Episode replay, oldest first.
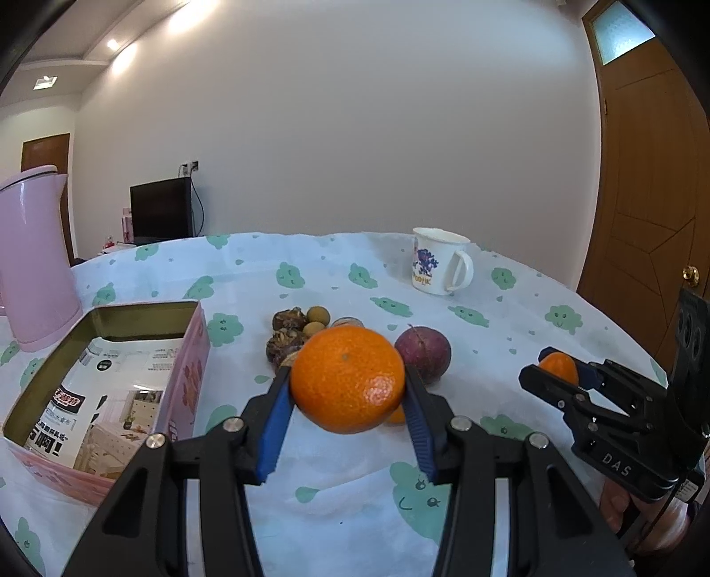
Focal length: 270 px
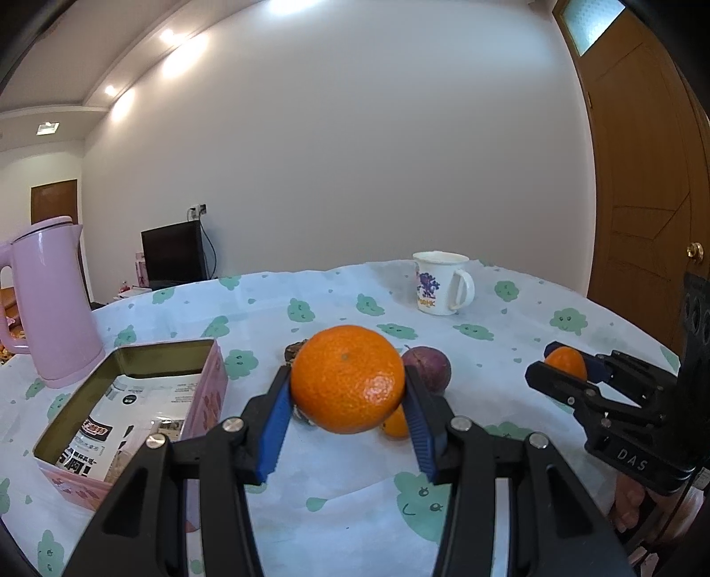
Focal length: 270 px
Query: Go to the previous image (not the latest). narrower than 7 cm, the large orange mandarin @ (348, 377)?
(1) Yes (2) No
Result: (1) Yes
